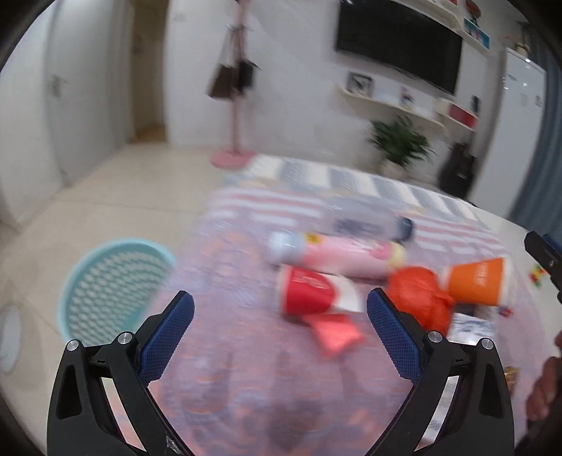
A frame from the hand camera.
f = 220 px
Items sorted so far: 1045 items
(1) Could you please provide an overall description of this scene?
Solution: A table covered with a patterned cloth holds a collection of colourful packaged items, with a round, light-coloured container at its left side. Black gripper fingers with blue pads appear in the foreground. Behind the table is a bright room with pale walls, a wall-mounted screen, shelves and a green potted plant.
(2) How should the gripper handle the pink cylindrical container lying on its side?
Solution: Grasp it gently across its narrow width so that it neither rolls away nor gets crushed.
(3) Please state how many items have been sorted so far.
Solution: 1045 items
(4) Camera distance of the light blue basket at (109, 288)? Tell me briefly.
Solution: Estimated at 36.0 centimetres.
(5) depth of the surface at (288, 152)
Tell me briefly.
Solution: Roughly 168.9 centimetres.
